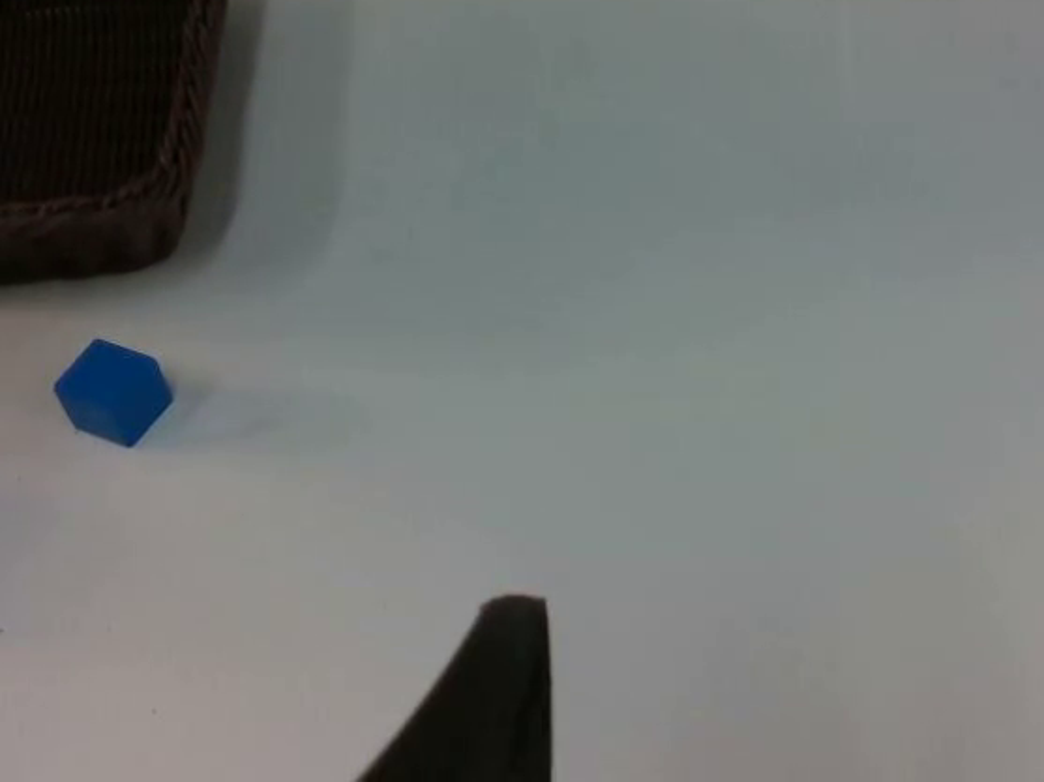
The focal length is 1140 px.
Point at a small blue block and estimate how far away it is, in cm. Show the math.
Position in the image: (115, 392)
Opposite edges: (82, 429), (144, 354)
Apparent size = √((144 - 82)² + (429 - 354)²) = 97 px
Actual size ≈ 4.1 cm
Distance = focal length · actual size / apparent size = 1140 · 4.1 / 97 = 48.2 cm
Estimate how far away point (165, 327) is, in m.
0.52
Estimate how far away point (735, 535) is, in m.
0.45
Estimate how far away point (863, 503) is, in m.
0.45
